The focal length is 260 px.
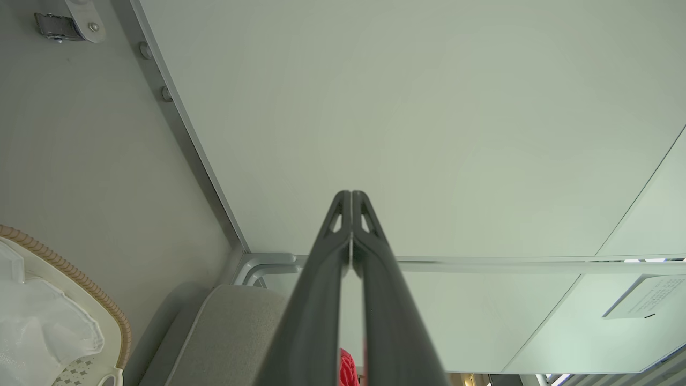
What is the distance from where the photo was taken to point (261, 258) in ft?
2.77
